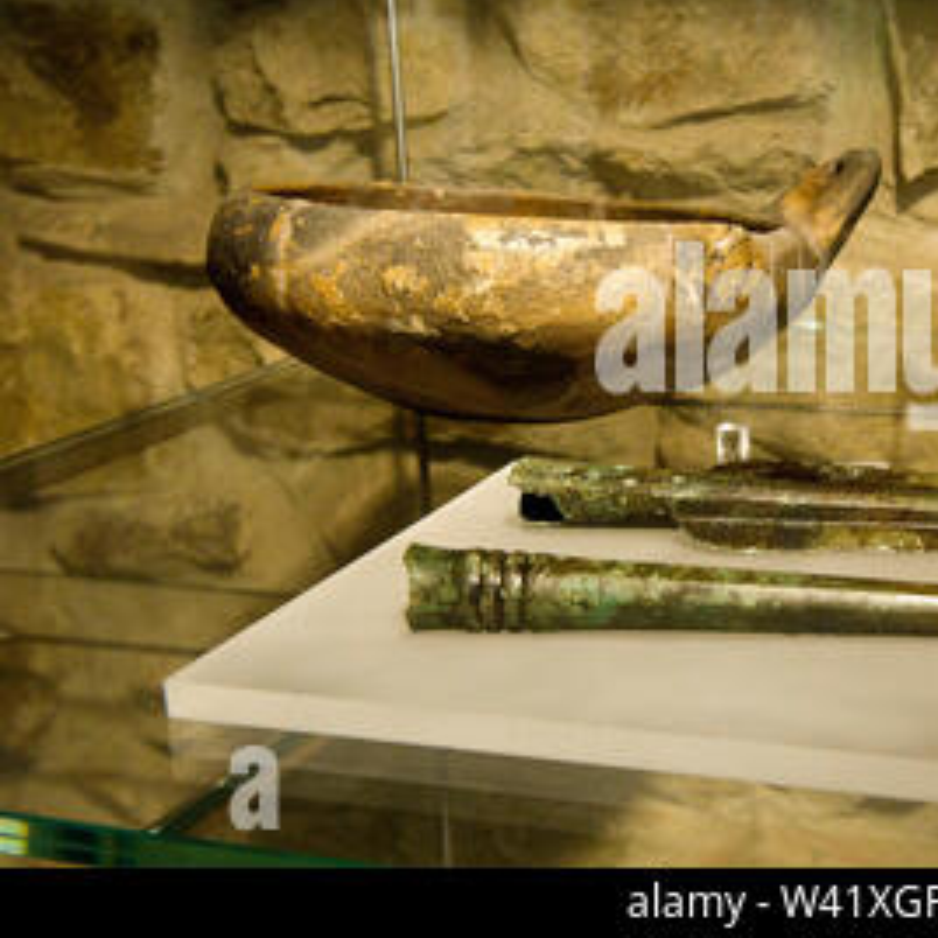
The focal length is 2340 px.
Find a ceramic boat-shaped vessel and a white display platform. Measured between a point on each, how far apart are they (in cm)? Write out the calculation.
Ceramic boat-shaped vessel: at (495, 278), depth ≈ 78.8 cm
White display platform: at (922, 694), depth ≈ 75.4 cm
Difference across the image ≈ 19.7 cm
Depth difference = 78.8 − 75.4 = 3.4 cm
Straight-line distance = √(difference across the image² + depth difference²) = √(19.7² + 3.4²) = 20.0 cm
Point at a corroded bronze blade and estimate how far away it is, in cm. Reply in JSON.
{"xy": [771, 600], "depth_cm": 79.5}
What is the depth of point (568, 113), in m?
1.057
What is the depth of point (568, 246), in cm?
79.0
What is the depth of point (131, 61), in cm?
108.2
